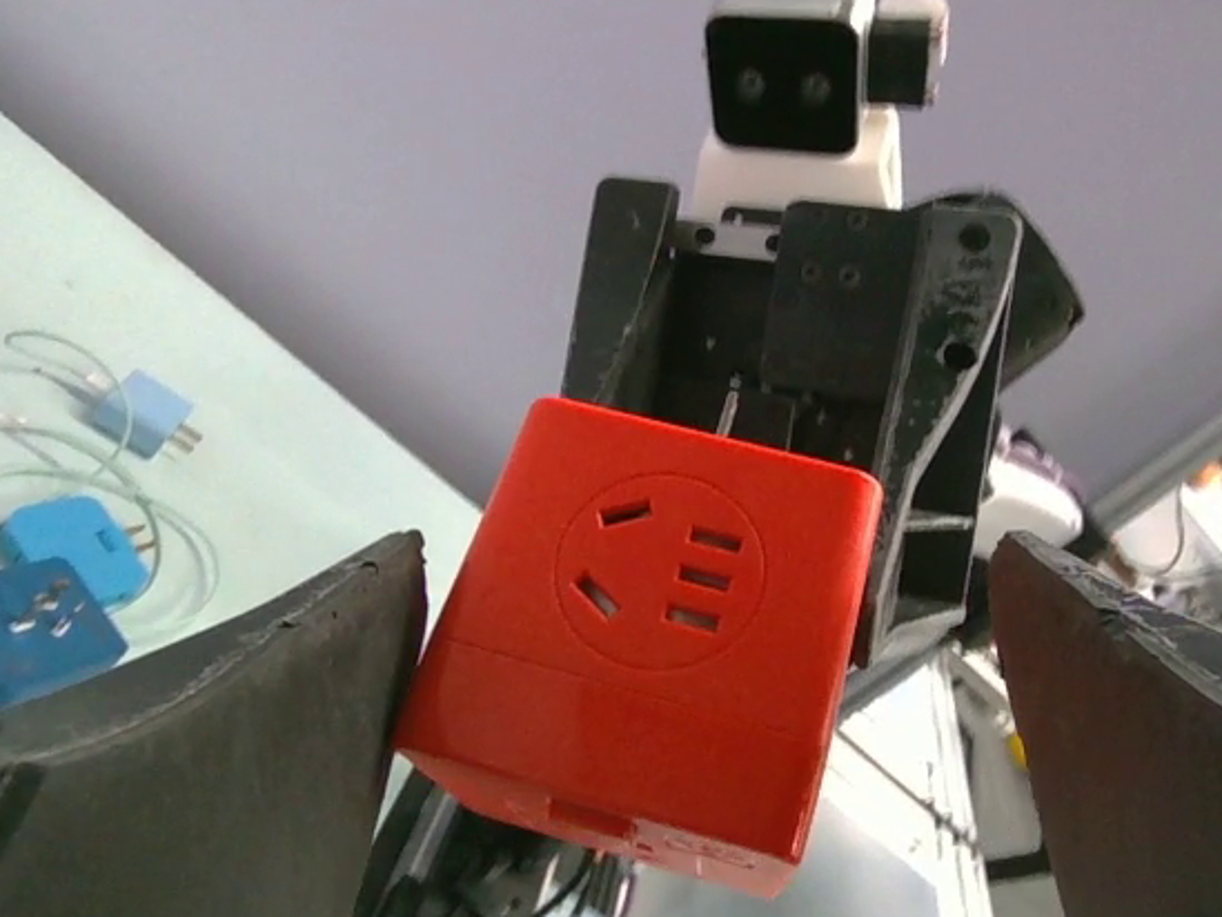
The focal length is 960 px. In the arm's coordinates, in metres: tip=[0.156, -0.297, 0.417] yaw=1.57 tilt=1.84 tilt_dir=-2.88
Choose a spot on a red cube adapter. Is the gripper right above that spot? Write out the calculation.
Red cube adapter: at (617, 722)
Spot straight below the gripper: (709, 557)
Gap right in the picture ≈ -0.003 m
Gap up in the picture ≈ -0.026 m
Picture right, in the arm's axes = (cos(yaw), sin(yaw)) = (cos(1.57), sin(1.57)) = (0.001, 1.000)
Picture up, in the arm's axes = (-sin(yaw), cos(yaw)) = (-1.000, 0.001)
Move = gap right × picture right + gap up × picture up = -0.003 × (0.001, 1.000) + (-0.026) × (-1.000, 0.001) = (0.026, -0.003) m
Target = tip + move = (0.156, -0.297) + (0.026, -0.003) = (0.182, -0.300) m
Distance to move = √(0.026² + (-0.003)²) = 0.026 m
Lined up (within 0.02 m)? 0.026 ≥ 0.02, so no
